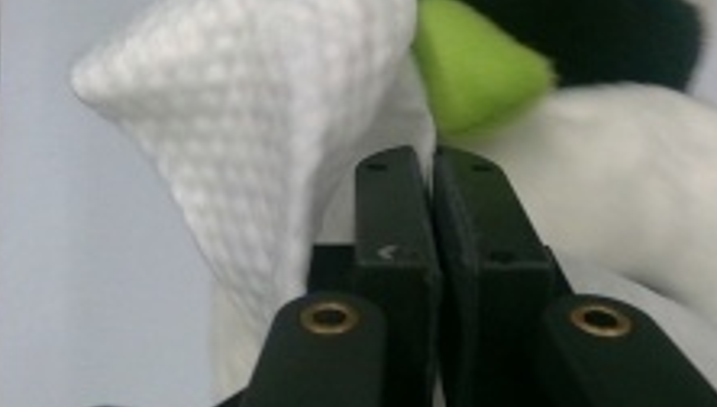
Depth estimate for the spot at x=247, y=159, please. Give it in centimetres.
It's 10.2 centimetres away.
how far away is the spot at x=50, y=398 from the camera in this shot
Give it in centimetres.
About 21.5 centimetres.
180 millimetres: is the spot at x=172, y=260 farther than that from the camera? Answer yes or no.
yes
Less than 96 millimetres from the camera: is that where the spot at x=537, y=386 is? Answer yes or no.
yes
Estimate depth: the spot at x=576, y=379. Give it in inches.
The depth is 2.4 inches.
